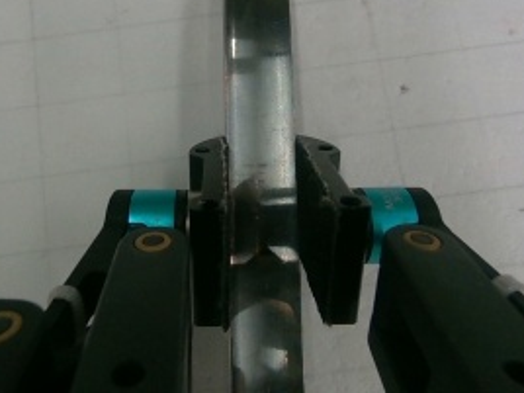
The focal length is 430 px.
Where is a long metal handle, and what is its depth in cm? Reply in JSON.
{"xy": [266, 358], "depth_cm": 7.8}
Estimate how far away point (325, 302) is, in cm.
7.5
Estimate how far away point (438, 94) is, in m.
0.117
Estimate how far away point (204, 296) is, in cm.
7.5
